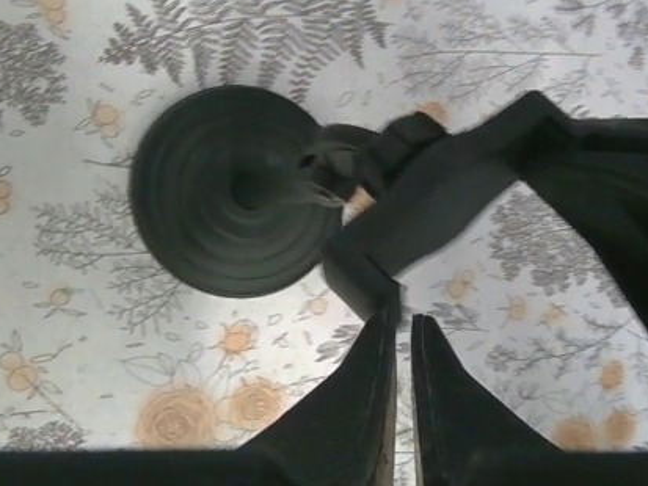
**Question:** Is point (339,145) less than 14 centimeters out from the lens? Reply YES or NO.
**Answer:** NO.

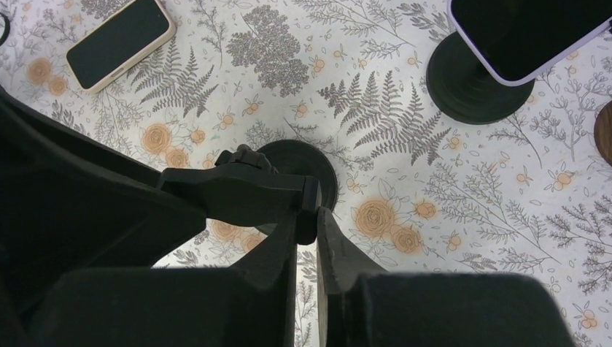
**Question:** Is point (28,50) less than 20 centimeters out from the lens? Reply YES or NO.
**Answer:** NO.

